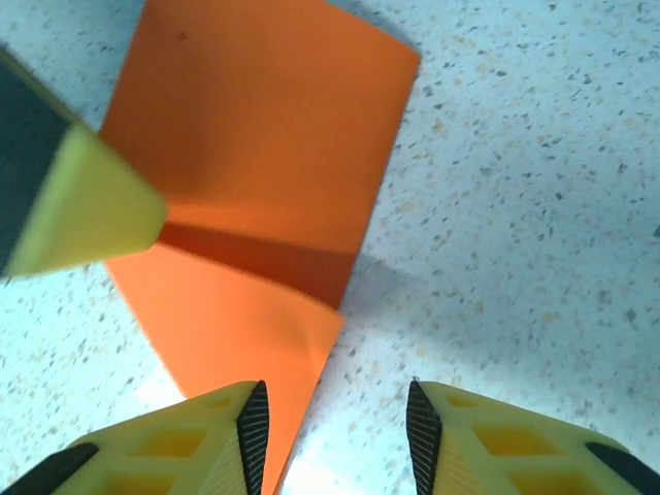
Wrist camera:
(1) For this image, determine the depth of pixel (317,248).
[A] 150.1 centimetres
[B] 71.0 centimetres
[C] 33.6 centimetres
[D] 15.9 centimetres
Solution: D
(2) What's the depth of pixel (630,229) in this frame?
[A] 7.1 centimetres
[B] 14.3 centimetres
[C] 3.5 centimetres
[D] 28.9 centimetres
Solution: B
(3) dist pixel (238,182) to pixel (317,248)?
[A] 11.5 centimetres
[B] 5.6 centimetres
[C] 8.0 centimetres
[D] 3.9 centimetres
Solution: D
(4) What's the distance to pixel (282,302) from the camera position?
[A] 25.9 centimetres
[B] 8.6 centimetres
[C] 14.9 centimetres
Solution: C
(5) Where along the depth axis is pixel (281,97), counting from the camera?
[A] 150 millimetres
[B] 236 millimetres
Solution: A
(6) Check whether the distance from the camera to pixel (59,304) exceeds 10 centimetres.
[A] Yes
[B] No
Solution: A
